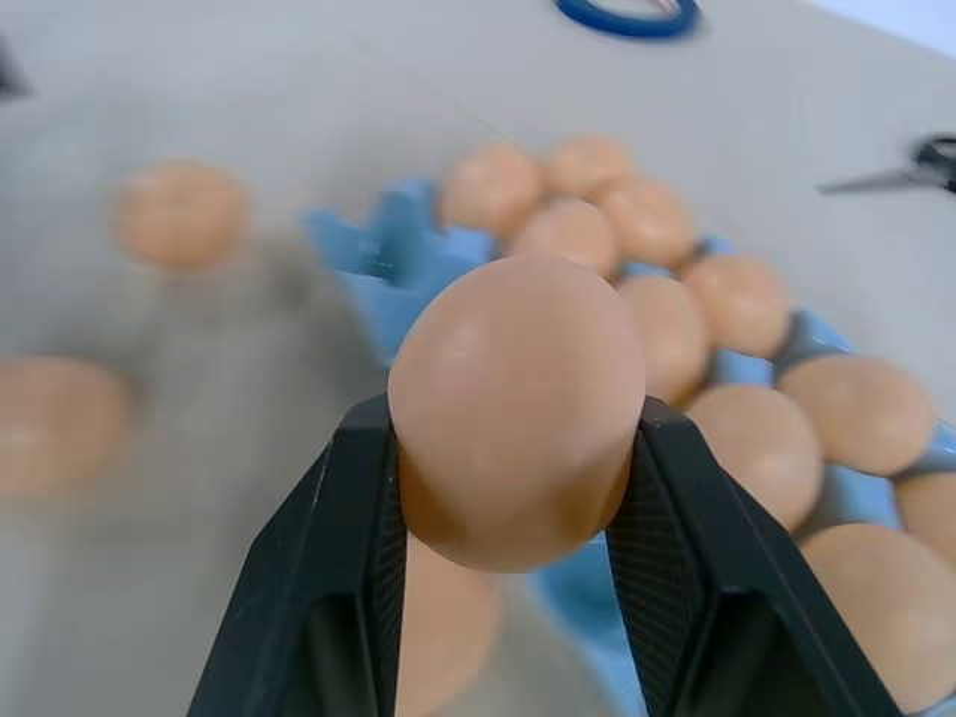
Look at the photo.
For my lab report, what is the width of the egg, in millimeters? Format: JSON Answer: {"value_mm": 33}
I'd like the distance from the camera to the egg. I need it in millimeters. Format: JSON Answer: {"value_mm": 73}
